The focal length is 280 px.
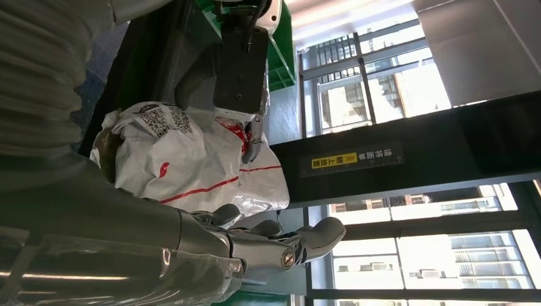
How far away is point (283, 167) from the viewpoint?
1.982ft

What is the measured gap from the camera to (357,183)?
0.526m

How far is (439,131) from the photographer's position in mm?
503

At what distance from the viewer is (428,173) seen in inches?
19.05

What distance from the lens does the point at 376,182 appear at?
51.4 cm

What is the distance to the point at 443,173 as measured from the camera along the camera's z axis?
47.3cm

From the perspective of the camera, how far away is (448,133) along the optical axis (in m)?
0.495

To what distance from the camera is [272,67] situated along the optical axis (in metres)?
0.689
